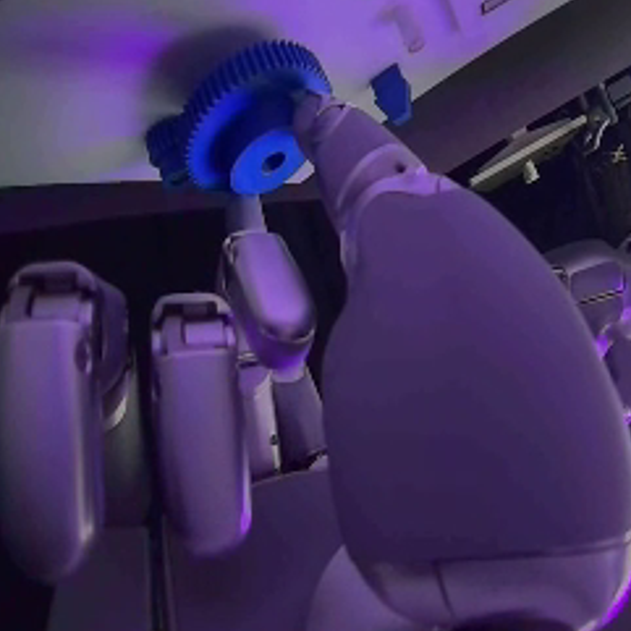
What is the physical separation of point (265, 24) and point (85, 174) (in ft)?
0.328

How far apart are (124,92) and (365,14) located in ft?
0.330

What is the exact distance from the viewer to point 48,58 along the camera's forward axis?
77 millimetres

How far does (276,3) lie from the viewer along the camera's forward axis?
103mm

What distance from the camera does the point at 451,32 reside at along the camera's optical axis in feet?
0.520

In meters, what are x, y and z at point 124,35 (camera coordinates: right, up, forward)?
(-0.061, 0.067, 0.086)

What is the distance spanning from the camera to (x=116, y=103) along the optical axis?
111 mm

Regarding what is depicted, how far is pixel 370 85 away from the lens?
18.7 cm

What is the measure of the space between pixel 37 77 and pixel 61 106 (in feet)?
0.054

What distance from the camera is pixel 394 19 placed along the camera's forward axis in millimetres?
135

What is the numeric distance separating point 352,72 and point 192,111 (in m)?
0.097

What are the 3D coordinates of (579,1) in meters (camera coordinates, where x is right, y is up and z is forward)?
(0.182, 0.169, 0.158)

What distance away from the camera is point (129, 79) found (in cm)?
10.4

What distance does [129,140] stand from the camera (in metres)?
0.135

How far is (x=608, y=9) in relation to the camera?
0.586ft

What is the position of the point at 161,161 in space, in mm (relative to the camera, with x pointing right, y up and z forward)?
(-68, 52, 139)
